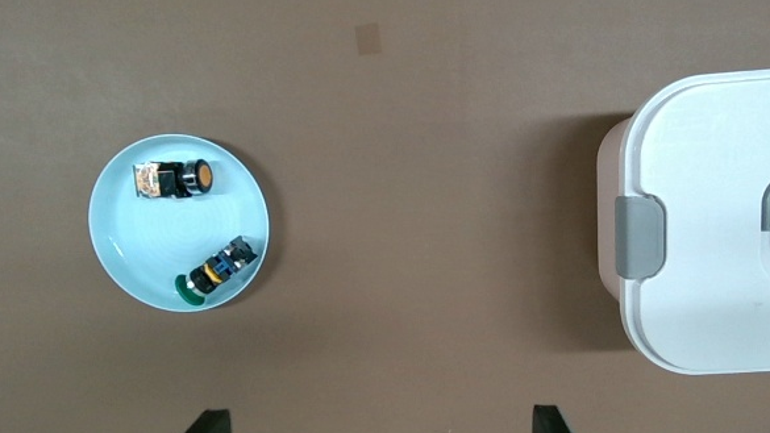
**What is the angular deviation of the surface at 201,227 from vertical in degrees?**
89°

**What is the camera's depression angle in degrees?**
82°

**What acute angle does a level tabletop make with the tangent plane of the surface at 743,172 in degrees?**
1°

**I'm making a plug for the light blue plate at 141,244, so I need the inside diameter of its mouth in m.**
0.17m

